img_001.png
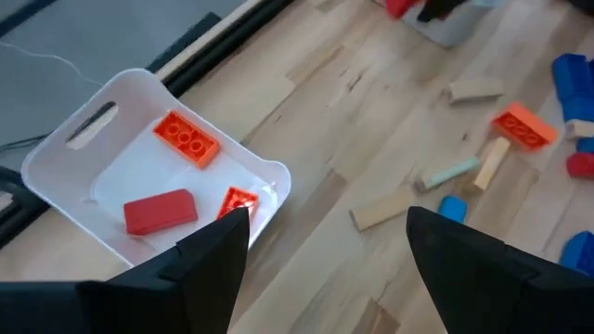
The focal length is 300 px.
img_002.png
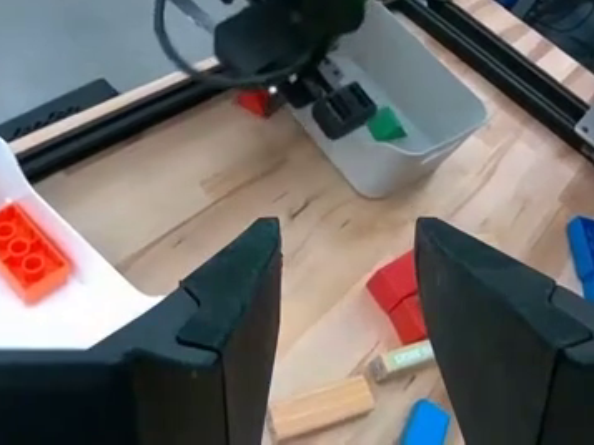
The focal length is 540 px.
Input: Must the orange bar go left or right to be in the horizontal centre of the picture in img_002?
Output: right
